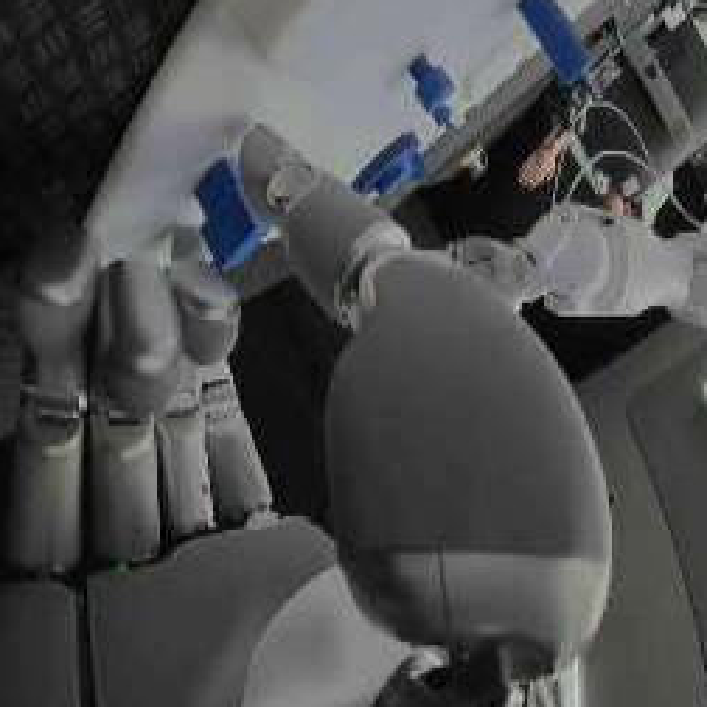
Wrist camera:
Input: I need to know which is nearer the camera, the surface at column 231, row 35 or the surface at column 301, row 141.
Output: The surface at column 231, row 35
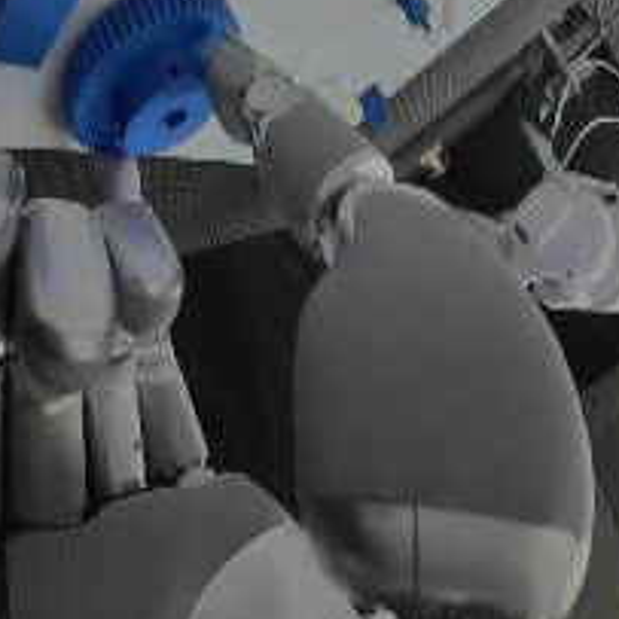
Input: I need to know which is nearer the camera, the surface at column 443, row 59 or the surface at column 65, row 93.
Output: The surface at column 65, row 93
